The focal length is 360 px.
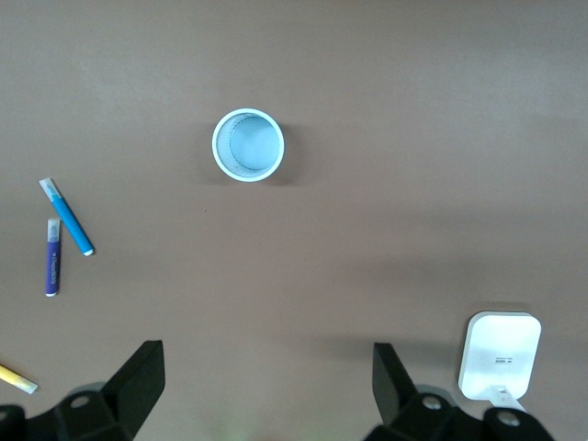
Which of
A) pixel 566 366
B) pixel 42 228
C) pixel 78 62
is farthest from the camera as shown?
pixel 566 366

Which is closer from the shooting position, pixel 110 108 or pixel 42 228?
pixel 110 108

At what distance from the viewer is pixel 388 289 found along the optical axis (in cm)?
59.3

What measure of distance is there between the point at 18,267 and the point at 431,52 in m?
0.730

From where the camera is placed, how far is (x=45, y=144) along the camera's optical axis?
53.5 cm

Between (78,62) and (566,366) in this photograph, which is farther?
(566,366)

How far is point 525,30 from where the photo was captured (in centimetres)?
50.0

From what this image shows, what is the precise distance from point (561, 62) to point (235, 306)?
0.620 m

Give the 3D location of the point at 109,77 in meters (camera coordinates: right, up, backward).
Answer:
(-0.271, 0.210, -0.513)

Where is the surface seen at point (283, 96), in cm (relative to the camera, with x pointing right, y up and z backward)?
(-1.9, 18.3, -52.0)

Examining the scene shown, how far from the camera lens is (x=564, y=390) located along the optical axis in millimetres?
641

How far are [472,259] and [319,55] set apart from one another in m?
0.402

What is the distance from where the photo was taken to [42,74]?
51.1 cm

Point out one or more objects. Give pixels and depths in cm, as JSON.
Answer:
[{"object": "white rounded block", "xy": [498, 356], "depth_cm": 60.5}, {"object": "purple marker", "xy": [53, 257], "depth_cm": 56.8}]

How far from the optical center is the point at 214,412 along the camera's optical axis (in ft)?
2.131

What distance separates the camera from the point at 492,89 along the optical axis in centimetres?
51.9

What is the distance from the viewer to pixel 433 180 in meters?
0.551

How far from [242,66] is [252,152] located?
0.404 feet
